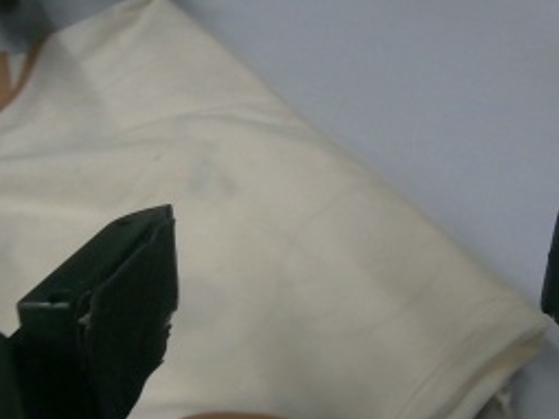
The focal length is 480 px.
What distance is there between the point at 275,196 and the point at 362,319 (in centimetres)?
6.5

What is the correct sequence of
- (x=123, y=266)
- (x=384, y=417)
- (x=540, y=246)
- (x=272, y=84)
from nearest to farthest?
(x=123, y=266) → (x=384, y=417) → (x=540, y=246) → (x=272, y=84)

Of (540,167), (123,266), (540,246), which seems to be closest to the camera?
(123,266)

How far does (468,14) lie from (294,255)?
0.188 metres

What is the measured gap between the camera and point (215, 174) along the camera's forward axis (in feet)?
0.696

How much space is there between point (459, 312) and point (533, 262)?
0.120 feet

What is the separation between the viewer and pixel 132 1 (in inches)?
12.36

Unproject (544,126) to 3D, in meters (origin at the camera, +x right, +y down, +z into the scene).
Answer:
(0.121, -0.038, 0.209)

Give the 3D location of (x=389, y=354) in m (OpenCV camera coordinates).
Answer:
(0.036, 0.048, 0.154)

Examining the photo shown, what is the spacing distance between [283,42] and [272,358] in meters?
0.180

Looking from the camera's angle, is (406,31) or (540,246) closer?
(540,246)

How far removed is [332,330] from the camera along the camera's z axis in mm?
162

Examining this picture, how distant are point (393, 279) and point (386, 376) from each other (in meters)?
0.035

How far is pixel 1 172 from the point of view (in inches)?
9.00

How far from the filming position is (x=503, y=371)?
147mm

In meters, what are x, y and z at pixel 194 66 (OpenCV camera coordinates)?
(-0.046, -0.077, 0.262)

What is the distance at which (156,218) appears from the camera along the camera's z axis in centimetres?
9.1

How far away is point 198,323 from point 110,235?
92 millimetres

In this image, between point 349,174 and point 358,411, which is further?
point 349,174

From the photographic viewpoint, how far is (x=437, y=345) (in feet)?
0.504

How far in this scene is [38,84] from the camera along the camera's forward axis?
10.53 inches

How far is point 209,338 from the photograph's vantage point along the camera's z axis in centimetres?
16.6
